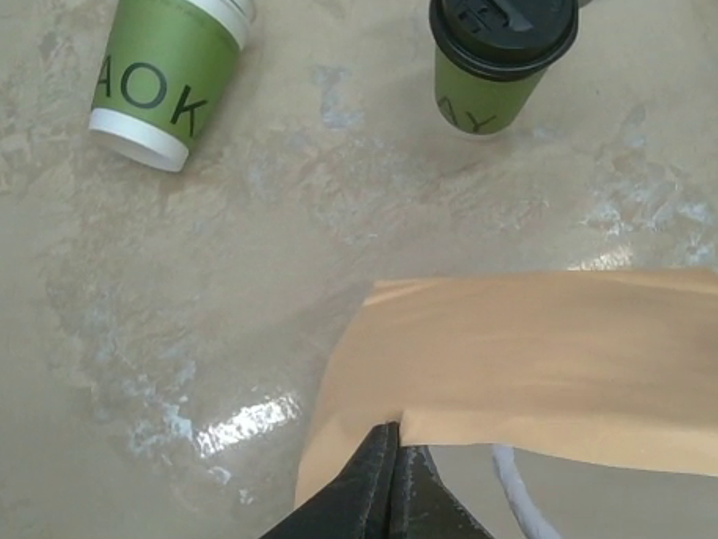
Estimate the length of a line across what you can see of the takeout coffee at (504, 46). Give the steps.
Real span ~ 8.1 cm
Edges: (435, 46), (571, 46)
Span in pixels = 571 - 435 = 136 px
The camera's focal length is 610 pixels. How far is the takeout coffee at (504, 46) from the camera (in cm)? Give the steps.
Distance = focal length * real span / span in pixels = 610 * 8.1 / 136 = 36.3 cm
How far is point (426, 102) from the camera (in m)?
0.473
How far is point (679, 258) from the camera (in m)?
0.469
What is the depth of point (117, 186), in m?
0.438
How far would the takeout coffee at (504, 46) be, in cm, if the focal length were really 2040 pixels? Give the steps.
Distance = focal length * real span / span in pixels = 2040 * 8.1 / 136 = 121.5 cm
